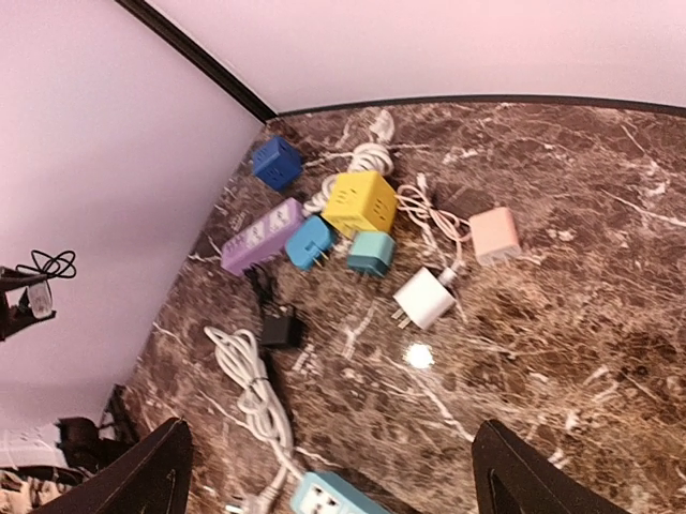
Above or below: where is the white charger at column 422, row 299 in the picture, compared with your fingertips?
above
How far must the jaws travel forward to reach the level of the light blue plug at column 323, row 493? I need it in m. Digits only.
0.108
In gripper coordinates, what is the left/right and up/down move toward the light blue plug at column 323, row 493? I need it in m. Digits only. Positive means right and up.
-0.010, -0.235
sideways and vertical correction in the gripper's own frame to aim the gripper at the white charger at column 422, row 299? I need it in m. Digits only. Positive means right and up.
0.081, -0.089
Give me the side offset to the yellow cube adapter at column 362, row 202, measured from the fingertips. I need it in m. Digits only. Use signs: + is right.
0.030
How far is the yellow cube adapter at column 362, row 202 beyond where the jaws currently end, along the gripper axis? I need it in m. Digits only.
0.312
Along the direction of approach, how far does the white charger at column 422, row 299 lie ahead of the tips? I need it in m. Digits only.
0.220
